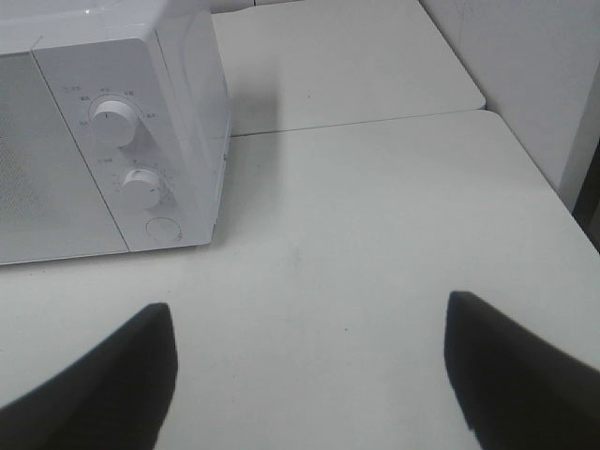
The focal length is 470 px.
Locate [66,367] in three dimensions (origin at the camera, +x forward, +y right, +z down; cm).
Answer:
(8.0, -4.0, 2.7)

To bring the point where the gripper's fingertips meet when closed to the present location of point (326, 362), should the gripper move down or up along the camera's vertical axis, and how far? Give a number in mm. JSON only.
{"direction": "down", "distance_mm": 99}

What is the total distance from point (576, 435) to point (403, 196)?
480 mm

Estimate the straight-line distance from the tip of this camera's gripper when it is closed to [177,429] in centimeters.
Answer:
29.4

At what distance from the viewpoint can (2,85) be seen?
373 millimetres

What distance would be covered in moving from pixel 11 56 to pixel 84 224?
176 millimetres

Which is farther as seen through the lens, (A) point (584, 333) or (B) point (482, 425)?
(A) point (584, 333)

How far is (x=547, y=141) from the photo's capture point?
53.5 cm

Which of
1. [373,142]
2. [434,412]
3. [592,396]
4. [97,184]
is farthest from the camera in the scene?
[373,142]

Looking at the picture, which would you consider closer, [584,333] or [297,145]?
[584,333]

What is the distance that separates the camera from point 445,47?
2.762 feet

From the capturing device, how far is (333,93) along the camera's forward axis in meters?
0.742

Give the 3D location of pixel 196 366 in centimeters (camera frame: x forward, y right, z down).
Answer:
(39.9, -8.8, 13.4)

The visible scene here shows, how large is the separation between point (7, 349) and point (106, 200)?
16.1 centimetres

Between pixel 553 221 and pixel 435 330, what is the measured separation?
0.639 ft

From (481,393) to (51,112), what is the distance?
1.326 feet

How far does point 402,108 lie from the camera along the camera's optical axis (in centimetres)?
69.6

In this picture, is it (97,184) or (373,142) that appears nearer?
(97,184)

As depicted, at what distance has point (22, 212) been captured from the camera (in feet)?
1.520

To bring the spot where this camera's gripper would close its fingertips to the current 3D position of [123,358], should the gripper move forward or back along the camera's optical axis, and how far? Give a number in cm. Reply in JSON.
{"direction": "back", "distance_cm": 2.5}

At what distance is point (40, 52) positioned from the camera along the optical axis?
1.175 ft

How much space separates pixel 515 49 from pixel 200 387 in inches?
21.01

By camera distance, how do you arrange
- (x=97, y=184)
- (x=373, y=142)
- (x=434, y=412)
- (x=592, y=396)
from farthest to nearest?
(x=373, y=142)
(x=97, y=184)
(x=434, y=412)
(x=592, y=396)

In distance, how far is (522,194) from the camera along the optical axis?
53.2 centimetres

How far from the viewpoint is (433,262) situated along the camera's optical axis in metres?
0.465

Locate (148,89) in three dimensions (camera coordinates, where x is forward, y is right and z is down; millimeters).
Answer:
(387, -125, -97)

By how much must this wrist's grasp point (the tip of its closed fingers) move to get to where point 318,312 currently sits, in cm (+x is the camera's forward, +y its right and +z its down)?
(31.1, 1.6, 6.5)
